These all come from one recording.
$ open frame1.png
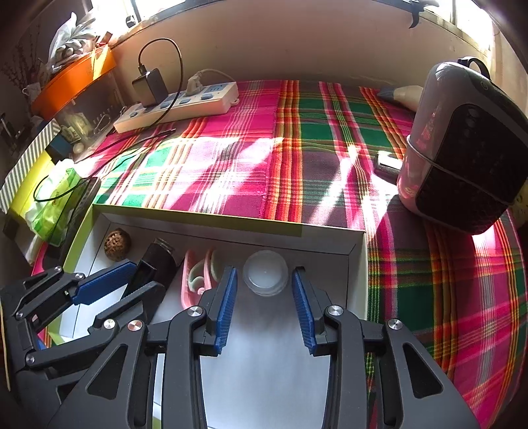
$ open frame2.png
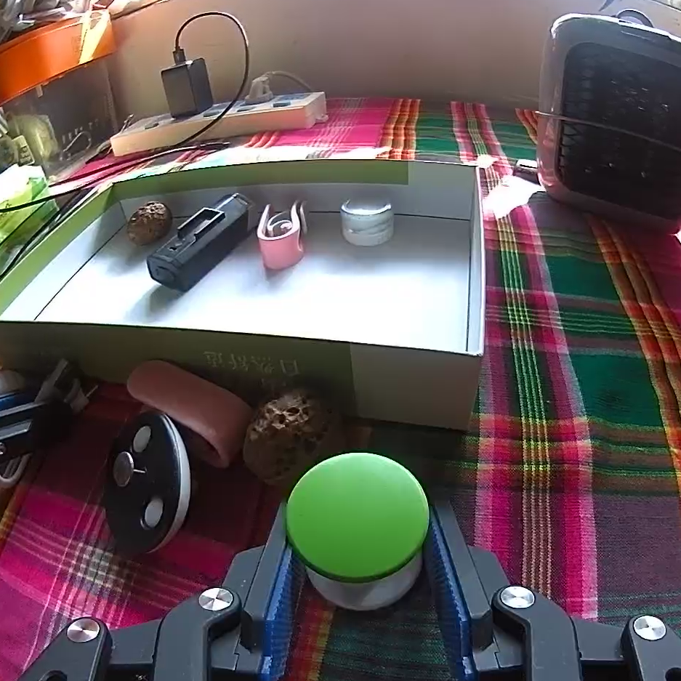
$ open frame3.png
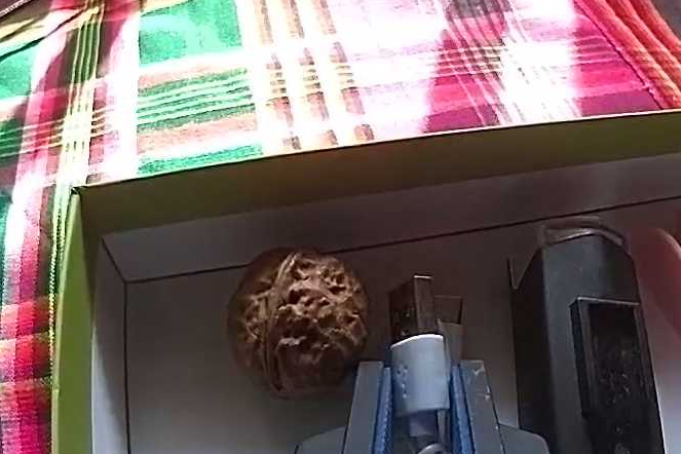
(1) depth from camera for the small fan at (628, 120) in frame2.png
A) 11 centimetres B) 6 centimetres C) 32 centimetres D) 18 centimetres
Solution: D)
